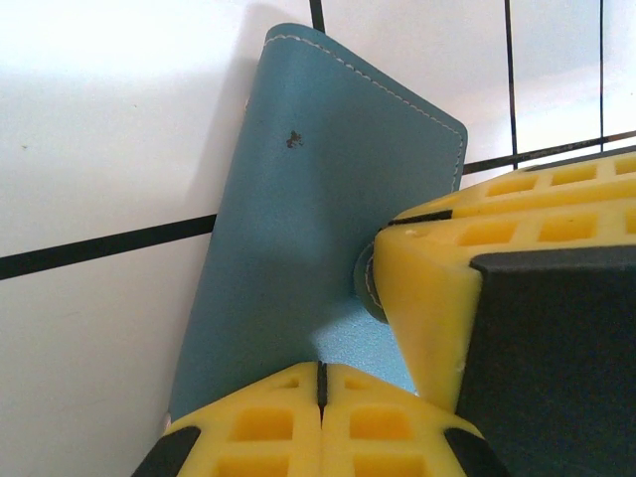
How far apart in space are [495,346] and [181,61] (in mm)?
83

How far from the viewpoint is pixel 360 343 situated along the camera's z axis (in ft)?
0.323

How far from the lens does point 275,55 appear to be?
0.268 ft

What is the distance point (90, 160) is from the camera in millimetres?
76

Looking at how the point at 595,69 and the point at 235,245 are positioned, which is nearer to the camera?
the point at 235,245

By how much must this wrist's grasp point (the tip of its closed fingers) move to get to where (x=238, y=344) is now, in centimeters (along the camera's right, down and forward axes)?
(-1.7, -1.3, -1.3)

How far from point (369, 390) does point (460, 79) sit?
11.9 centimetres

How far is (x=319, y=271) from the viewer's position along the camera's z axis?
9.0cm

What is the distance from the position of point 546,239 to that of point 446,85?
0.096 m

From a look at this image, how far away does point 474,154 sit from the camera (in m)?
0.152

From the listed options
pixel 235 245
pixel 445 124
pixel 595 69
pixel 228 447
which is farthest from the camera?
pixel 595 69

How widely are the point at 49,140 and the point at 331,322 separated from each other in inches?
2.70

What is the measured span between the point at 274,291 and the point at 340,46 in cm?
5.6

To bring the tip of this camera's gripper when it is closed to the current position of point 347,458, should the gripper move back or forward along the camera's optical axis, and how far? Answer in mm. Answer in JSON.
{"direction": "back", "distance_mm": 38}

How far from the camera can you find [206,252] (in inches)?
3.60

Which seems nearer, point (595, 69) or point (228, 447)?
point (228, 447)

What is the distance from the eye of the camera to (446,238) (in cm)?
7.3

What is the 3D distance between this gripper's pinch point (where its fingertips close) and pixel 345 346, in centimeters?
1.0

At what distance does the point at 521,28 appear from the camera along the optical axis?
0.166 metres

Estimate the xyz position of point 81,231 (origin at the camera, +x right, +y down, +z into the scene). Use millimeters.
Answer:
(-46, -2, 76)

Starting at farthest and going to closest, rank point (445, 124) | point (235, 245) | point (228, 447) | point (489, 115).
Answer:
point (489, 115)
point (445, 124)
point (235, 245)
point (228, 447)

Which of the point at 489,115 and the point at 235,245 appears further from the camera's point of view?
the point at 489,115

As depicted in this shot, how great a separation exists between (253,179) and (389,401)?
0.165 feet

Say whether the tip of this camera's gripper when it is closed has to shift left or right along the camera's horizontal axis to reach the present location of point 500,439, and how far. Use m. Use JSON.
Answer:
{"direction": "right", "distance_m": 0.028}

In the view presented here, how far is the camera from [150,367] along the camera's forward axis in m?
0.086

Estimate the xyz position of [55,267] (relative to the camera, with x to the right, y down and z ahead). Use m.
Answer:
(-0.050, 0.005, 0.074)

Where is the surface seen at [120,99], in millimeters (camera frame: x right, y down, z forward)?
(-39, -28, 79)
